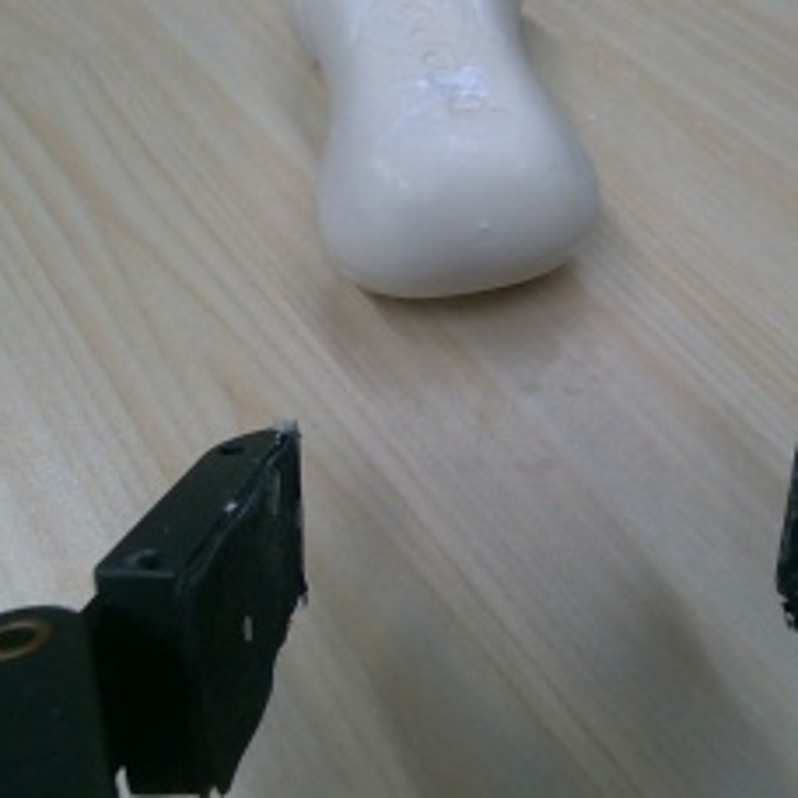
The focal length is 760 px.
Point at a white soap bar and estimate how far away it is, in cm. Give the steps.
Position in the image: (456, 166)
Opposite edges: (322, 154), (565, 124)
Size in pixels = sqrt((565 - 322)^2 + (154 - 124)^2) = 245 px
Physical size ≈ 4.4 cm
Distance from the camera = focal length * physical size / size in pixels = 760 * 4.4 / 245 = 13.6 cm
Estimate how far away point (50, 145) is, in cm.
16.5
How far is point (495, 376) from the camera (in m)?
0.141
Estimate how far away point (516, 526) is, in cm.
12.9
